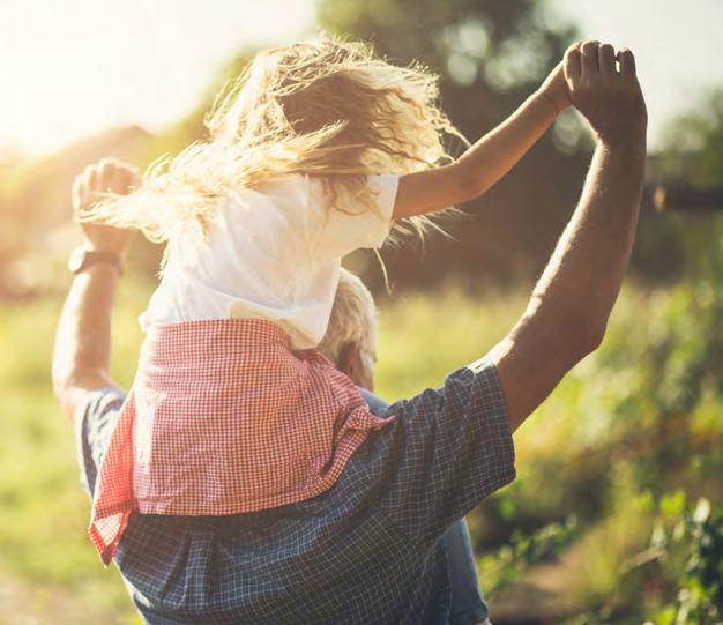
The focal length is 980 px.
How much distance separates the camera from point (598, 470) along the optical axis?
6.01 meters

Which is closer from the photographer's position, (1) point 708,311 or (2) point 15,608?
(2) point 15,608

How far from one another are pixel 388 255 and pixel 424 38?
477cm

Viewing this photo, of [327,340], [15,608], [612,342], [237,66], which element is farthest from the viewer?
[237,66]

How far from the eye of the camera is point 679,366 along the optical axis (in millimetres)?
6258

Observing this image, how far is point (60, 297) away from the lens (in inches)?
566

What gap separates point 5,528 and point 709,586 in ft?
15.7

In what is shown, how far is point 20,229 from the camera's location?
17.2 metres

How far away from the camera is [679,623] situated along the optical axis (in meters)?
2.54

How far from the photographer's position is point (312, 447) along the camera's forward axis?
1.71 m

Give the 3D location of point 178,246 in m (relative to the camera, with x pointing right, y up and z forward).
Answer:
(-0.36, 0.13, 1.92)

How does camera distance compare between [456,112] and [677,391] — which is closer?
[677,391]

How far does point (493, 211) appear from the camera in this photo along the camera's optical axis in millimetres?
20078

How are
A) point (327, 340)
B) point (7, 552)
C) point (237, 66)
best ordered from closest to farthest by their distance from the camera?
point (327, 340) < point (7, 552) < point (237, 66)

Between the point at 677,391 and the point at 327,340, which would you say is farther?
the point at 677,391

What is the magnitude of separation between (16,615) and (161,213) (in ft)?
11.5

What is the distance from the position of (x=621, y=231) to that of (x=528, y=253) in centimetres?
1879

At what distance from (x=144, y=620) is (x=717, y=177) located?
3.56 meters

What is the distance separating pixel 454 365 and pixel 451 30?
35.6 ft

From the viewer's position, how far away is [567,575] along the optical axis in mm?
5086

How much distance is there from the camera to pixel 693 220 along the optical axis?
757 centimetres

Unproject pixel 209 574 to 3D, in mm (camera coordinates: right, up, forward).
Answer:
(-266, -459, 1717)

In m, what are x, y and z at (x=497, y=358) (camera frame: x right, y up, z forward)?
(0.23, -0.08, 1.66)
